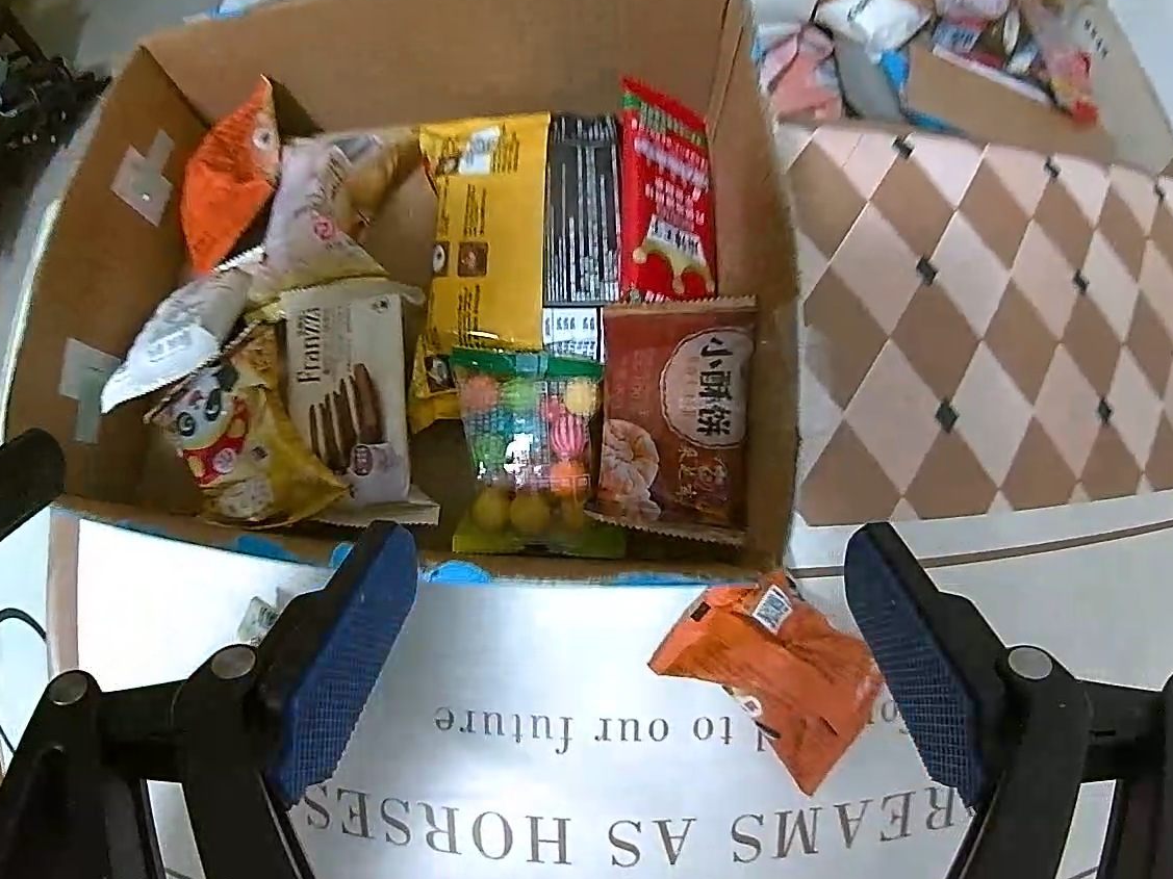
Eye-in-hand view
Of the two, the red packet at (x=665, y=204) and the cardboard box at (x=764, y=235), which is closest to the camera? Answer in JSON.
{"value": "cardboard box"}
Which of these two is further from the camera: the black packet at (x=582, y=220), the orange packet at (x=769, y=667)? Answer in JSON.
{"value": "black packet"}
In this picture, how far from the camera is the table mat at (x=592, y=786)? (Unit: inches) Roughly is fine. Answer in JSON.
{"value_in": 10}
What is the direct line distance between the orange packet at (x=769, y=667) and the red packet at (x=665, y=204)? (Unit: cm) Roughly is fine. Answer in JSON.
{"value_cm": 21}
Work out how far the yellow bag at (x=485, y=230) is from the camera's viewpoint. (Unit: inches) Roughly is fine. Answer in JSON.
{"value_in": 11}
